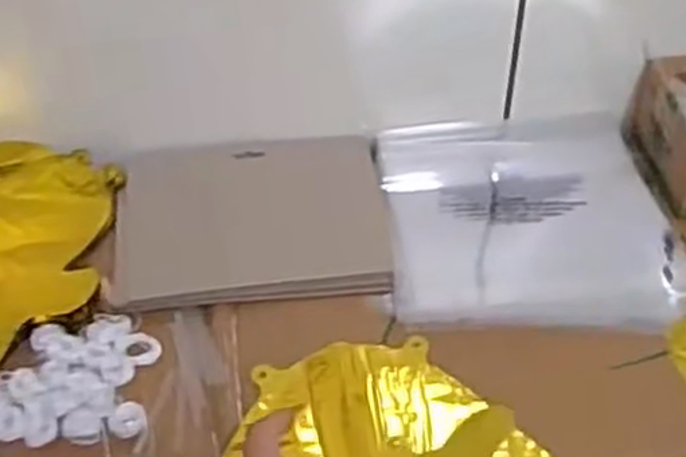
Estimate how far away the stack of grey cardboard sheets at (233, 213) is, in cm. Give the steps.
Opposite edges: (111, 237), (390, 216)
Actual size ≈ 20.9 cm
Apparent size = √((390 - 111)² + (237 - 216)²) = 280 px
Focal length ≈ 930 px
Depth = focal length · actual size / apparent size = 930 · 20.9 / 280 = 69.4 cm
